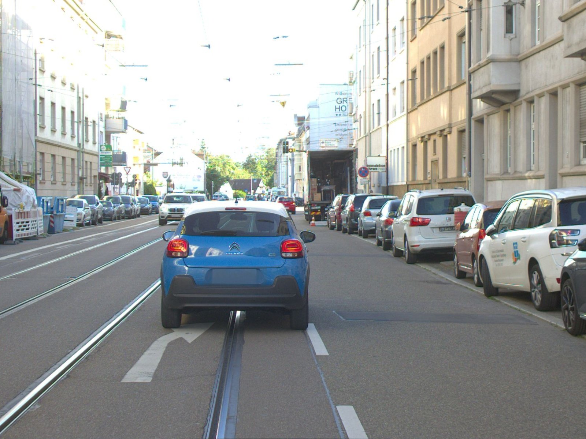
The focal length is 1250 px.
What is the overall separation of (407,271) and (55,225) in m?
24.1

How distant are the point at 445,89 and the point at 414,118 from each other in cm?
1171

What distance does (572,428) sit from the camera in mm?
8755

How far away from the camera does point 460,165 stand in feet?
160

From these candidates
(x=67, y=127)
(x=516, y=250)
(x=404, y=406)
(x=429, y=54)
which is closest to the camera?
(x=404, y=406)

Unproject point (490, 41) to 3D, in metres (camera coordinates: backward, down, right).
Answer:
(-37.93, -5.33, 5.95)

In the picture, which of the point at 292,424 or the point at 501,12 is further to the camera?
the point at 501,12

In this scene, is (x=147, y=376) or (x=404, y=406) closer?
(x=404, y=406)

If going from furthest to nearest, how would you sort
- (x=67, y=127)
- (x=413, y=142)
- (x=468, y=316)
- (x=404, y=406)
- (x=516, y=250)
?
(x=67, y=127) > (x=413, y=142) > (x=516, y=250) > (x=468, y=316) > (x=404, y=406)

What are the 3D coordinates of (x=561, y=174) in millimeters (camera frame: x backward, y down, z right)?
(-32087, -1131, 6834)

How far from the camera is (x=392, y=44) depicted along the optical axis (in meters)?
74.7

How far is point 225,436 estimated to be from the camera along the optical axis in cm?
834

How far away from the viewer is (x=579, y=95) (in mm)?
30305

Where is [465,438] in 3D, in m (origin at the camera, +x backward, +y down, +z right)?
(-8.18, 1.41, 1.12)

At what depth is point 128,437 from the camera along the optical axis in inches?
316

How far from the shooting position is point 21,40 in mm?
53916

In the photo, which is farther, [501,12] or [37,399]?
[501,12]

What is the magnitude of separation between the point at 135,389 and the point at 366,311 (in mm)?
7717

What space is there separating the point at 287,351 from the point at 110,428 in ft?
15.2

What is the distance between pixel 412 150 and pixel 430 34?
9381 mm

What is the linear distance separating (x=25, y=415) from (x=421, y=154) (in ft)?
174

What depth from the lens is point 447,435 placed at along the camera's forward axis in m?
8.27

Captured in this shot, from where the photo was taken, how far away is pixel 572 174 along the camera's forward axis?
30543 mm
